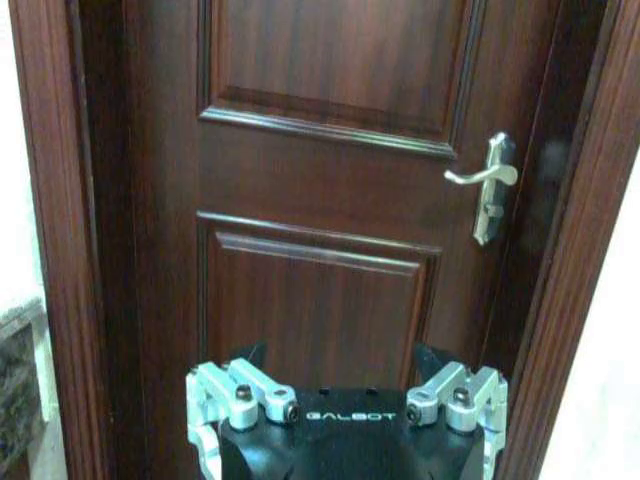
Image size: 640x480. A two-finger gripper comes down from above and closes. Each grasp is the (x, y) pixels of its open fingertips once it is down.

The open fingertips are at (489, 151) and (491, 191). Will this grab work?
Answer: Yes

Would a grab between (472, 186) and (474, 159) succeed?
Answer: Yes

